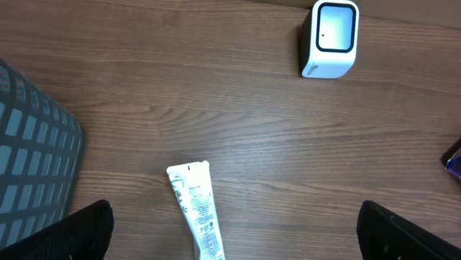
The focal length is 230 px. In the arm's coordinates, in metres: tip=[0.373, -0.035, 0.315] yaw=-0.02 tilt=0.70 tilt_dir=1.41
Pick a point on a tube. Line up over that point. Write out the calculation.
Tube: pixel (189, 174)
Where the gripper would land: (208, 193)
Gap right in the image ≈ -0.032 m
Gap up in the image ≈ 0.030 m
Image right, in the arm's axes = (cos(yaw), sin(yaw)) = (cos(-0.02), sin(-0.02)) = (1.000, -0.020)
Image up, in the arm's axes = (-sin(yaw), cos(yaw)) = (0.020, 1.000)
Move = gap right × image right + gap up × image up = -0.032 × (1.000, -0.020) + 0.030 × (0.020, 1.000) = (-0.031, 0.031) m
Target = tip + move = (0.373, -0.035) + (-0.031, 0.031) = (0.342, -0.004) m
Length of the move = √((-0.031)² + 0.031²) = 0.044 m
Lined up to begin with (within 0.02 m)? 0.044 ≥ 0.02, so no
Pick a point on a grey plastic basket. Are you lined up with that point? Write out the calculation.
Grey plastic basket: pixel (42, 139)
Where the gripper would land: (208, 193)
Gap right in the image ≈ -0.196 m
Gap up in the image ≈ 0.060 m
Image right, in the arm's axes = (cos(yaw), sin(yaw)) = (cos(-0.02), sin(-0.02)) = (1.000, -0.020)
Image up, in the arm's axes = (-sin(yaw), cos(yaw)) = (0.020, 1.000)
Move = gap right × image right + gap up × image up = -0.196 × (1.000, -0.020) + 0.060 × (0.020, 1.000) = (-0.195, 0.064) m
Target = tip + move = (0.373, -0.035) + (-0.195, 0.064) = (0.178, 0.029) m
Length of the move = √((-0.195)² + 0.064²) = 0.205 m
Lined up (within 0.02 m)? 0.205 ≥ 0.02, so no
